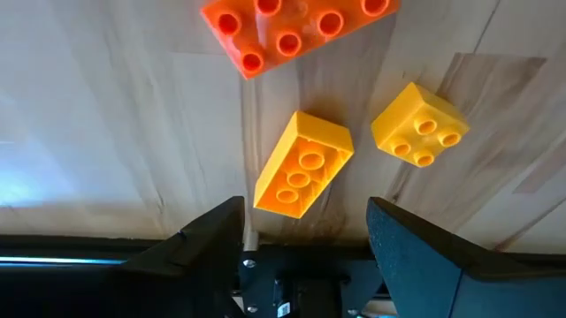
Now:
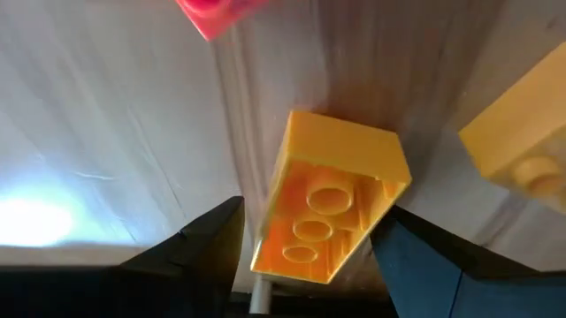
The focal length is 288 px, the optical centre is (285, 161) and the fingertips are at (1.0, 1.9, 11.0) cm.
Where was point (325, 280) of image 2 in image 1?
[298, 215]
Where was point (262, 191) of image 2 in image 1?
[258, 159]
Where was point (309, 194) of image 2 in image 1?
[301, 156]
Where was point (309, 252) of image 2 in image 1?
[293, 195]
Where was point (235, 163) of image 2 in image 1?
[243, 142]
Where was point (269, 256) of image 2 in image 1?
[267, 197]
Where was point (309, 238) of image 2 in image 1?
[295, 184]
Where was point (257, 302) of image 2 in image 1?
[249, 243]
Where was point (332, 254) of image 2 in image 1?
[305, 197]
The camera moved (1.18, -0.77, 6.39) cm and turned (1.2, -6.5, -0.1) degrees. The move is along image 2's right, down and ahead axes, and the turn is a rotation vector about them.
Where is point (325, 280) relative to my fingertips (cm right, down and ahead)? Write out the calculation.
Match in image 1: (298, 215)
Lens distortion: small
With the camera's turn undone = (298, 215) rotated by (-1.2, 6.5, 0.1) degrees = (331, 222)
Parallax in y = 222 - 280 = -58 px
Pixels from centre = 222 - 161 = 61 px
Depth = (focal length * move down - pixels from centre * move ahead) / parallax = (288 * (-0.77) - 61 * 6.39) / (-58) = (-221.76 - 389.79) / (-58) = -611.55 / (-58) = 10.5 cm
Right of the camera = (x - centre x) * depth / focal length = (325 - 285) * 10.5 / 288 = 1.5 cm
Down from the camera = (y - centre y) * depth / focal length = (280 - 161) * 10.5 / 288 = 4.3 cm
From the fingertips = (right, down, depth) - fingertips = (1.5, 4.3, 10.5) - (1.0, 1.9, 11.0) = (0.5, 2.4, -0.5) cm
Between the fingers? no
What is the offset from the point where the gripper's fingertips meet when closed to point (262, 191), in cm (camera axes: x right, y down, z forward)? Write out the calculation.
Match in image 1: (258, 159)
Lens distortion: small
With the camera's turn undone = (258, 159) rotated by (-1.2, 6.5, 0.1) degrees = (291, 165)
Parallax in x = 291 - 262 = 29 px
Pixels from centre = 291 - 285 = 6 px
Depth = (focal length * move right - pixels from centre * move ahead) / parallax = (288 * 1.18 - 6 * 6.39) / 29 = (339.84 - 38.34) / 29 = 301.5 / 29 = 10.4 cm
Right of the camera = (x - centre x) * depth / focal length = (262 - 285) * 10.4 / 288 = -0.8 cm
Down from the camera = (y - centre y) * depth / focal length = (191 - 161) * 10.4 / 288 = 1.1 cm
From the fingertips = (right, down, depth) - fingertips = (-0.8, 1.1, 10.4) - (1.0, 1.9, 11.0) = (-1.8, -0.8, -0.6) cm
Between the fingers? yes
